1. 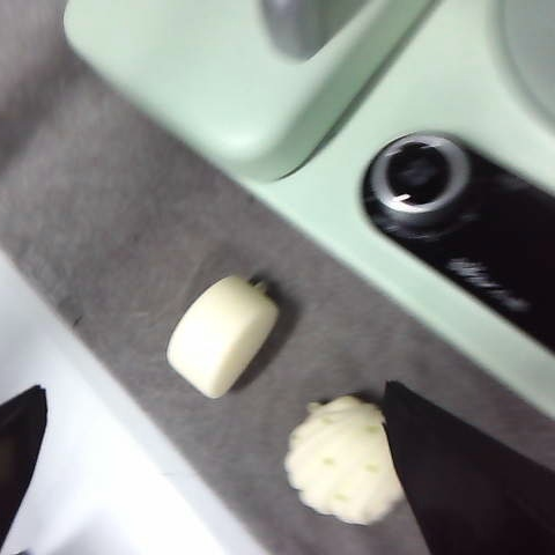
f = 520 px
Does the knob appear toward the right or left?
right
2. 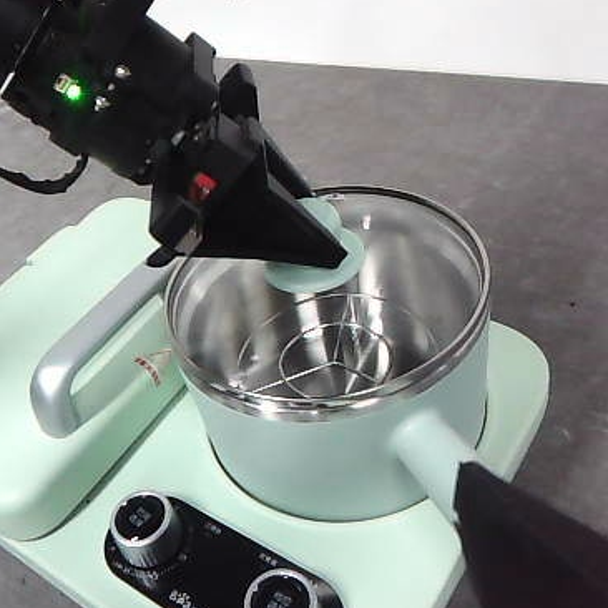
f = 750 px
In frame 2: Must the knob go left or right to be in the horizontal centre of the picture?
right
